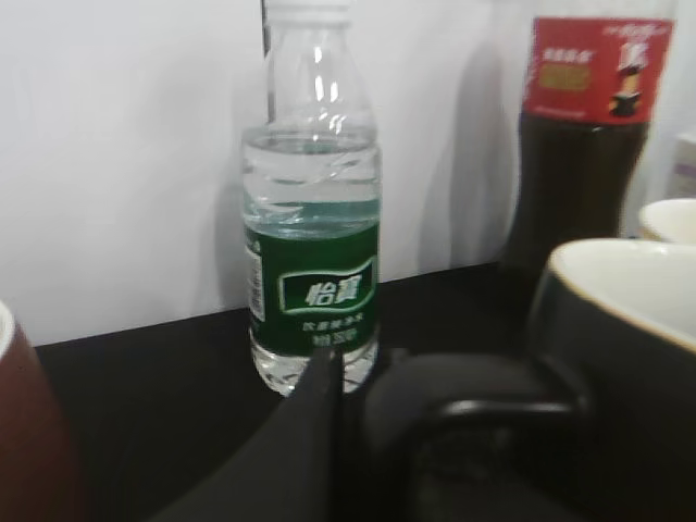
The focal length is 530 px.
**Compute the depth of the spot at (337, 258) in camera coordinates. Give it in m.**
0.209 m

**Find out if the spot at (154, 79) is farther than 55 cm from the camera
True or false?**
False

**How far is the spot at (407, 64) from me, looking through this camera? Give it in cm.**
29.5 cm

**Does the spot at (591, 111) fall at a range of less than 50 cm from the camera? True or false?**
True

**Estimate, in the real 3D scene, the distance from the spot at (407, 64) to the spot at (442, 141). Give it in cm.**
5.1 cm

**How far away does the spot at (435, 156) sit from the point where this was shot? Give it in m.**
0.322 m

